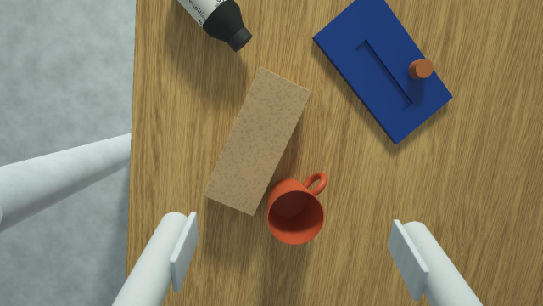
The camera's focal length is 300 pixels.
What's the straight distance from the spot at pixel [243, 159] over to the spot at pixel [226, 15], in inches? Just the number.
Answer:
6.7
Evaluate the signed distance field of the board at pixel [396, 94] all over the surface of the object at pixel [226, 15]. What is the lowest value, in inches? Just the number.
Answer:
3.2
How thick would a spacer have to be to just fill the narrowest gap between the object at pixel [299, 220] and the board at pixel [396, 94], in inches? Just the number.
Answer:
4.3
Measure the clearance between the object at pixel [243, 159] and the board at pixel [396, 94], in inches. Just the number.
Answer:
2.1
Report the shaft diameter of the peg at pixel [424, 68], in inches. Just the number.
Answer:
1.0
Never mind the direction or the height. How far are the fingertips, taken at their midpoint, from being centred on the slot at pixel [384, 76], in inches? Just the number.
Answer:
7.5
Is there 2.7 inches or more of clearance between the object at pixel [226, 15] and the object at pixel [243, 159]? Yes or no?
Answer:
no
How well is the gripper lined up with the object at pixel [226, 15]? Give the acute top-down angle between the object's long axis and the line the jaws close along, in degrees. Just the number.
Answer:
46
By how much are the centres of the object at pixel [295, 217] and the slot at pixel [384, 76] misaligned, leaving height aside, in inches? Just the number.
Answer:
8.5
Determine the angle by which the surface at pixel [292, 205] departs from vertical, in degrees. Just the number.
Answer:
90
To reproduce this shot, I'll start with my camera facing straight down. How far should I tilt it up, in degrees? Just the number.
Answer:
10
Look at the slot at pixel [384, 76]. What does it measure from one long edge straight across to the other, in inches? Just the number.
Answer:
0.7
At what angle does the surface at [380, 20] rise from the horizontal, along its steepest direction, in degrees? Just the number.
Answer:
0
